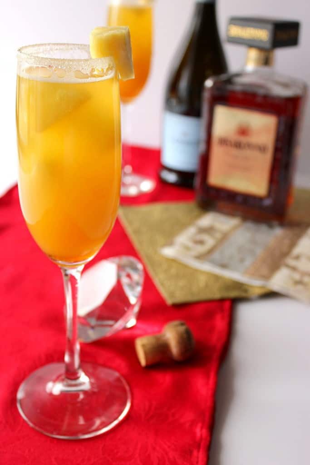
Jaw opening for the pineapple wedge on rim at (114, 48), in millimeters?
About 27 mm
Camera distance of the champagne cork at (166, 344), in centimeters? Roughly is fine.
About 66 cm
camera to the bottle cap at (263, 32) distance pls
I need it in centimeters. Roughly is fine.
About 82 cm
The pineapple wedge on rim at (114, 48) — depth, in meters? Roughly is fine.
About 0.55 m
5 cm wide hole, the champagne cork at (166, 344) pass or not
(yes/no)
Yes
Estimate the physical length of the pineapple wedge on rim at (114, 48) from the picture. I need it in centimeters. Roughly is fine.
About 4 cm
